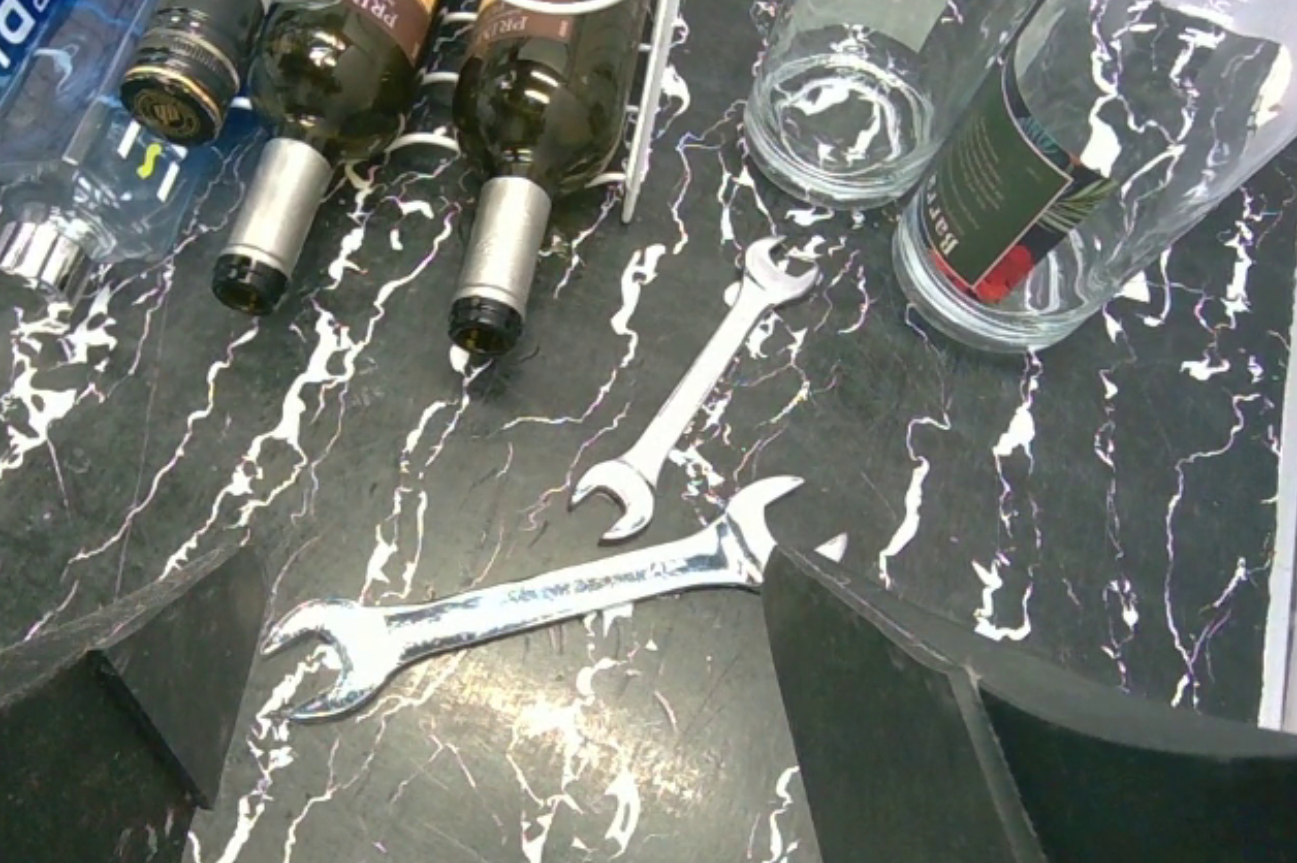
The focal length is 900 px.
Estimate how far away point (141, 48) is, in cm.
25.1
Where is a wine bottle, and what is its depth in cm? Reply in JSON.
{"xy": [337, 54], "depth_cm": 36.1}
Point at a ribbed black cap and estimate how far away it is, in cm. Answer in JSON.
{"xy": [482, 321], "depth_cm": 33.7}
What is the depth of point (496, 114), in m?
0.361
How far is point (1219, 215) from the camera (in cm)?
44.3
